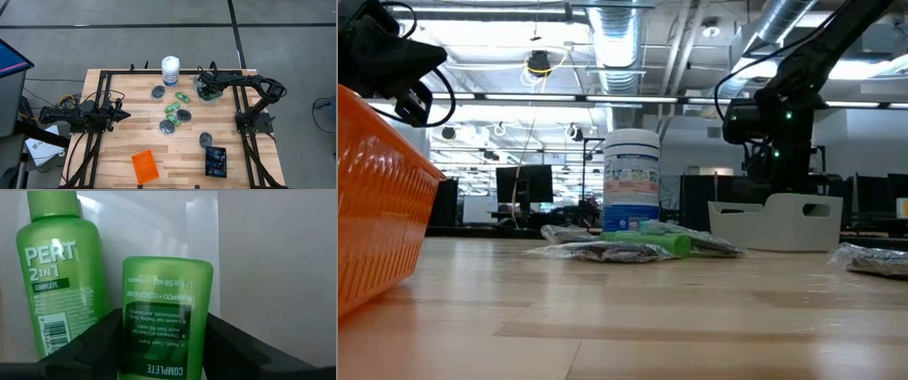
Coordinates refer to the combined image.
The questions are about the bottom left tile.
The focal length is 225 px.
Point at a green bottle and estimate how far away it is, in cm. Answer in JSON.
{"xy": [163, 327], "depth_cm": 8.1}
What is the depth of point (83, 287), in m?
0.100
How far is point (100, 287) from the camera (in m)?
0.106
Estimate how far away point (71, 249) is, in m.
0.098
